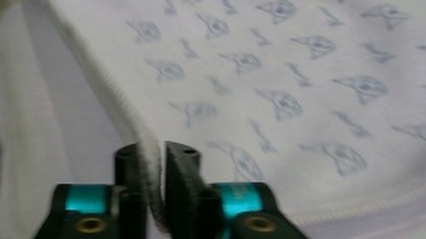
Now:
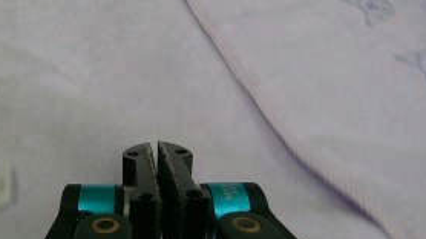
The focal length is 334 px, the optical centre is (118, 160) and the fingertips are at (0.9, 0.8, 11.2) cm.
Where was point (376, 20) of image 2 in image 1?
[320, 55]
